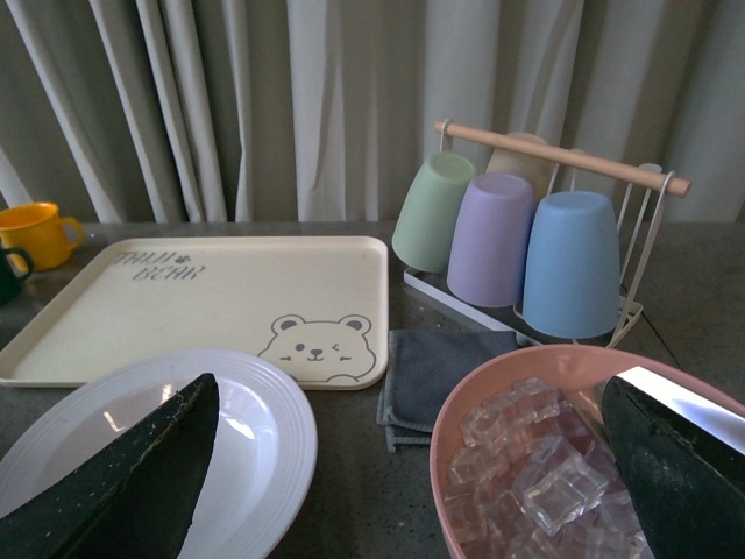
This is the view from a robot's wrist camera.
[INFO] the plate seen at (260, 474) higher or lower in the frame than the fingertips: lower
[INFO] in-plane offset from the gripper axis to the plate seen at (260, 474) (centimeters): 8.8 to the left and 21.0 down
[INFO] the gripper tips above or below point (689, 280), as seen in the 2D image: below
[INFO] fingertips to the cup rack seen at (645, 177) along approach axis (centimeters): 28.6
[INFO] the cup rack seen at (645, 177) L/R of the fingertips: right
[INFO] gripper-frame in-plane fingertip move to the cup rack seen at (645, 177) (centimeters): 20.9 to the right and 4.0 down
